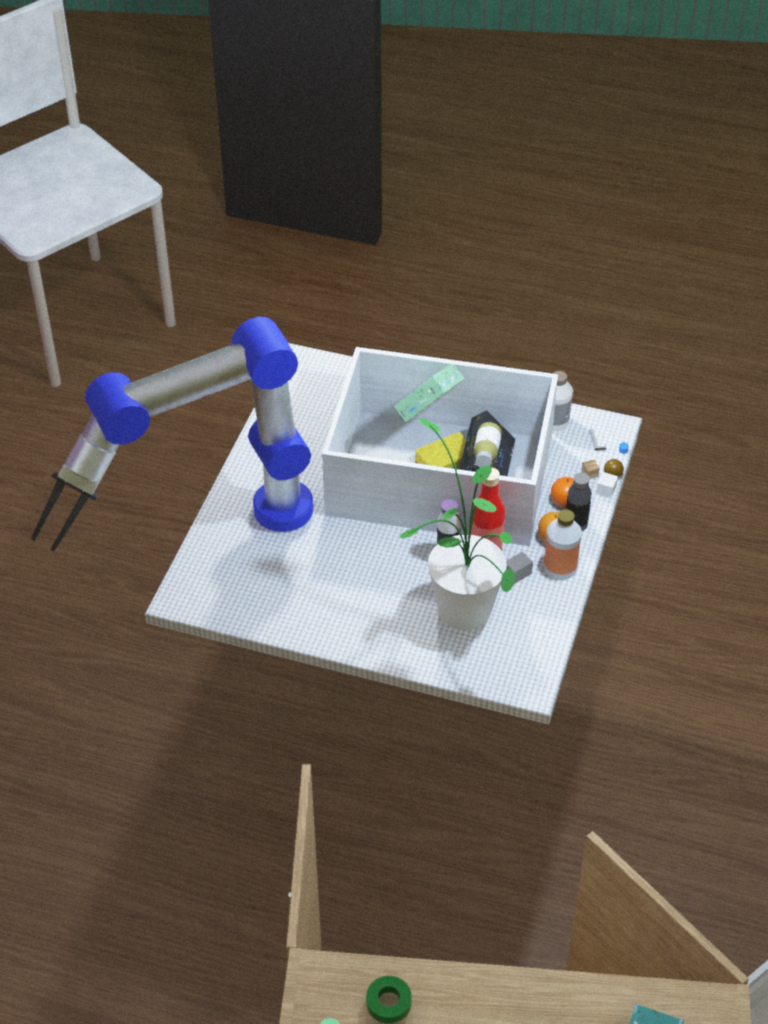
Which is the closer of the two, point (713, 789) or the bottle at (580, 499)?
Answer: The bottle at (580, 499).
Which is the closer of the two, point (626, 499) or point (265, 480)?
Answer: Point (265, 480).
Which is the closer of the two, point (197, 702) or point (214, 383)?
Answer: Point (214, 383).
Which is the closer of the two, point (556, 566) or point (651, 839)?
Answer: Point (556, 566).
Check whether the distance from the camera to the block at (591, 468) is below 2 meters.
Answer: No.
For the log: distance between the bottle at (580, 499) and the block at (591, 468)? Use m.
Answer: 0.16 meters.
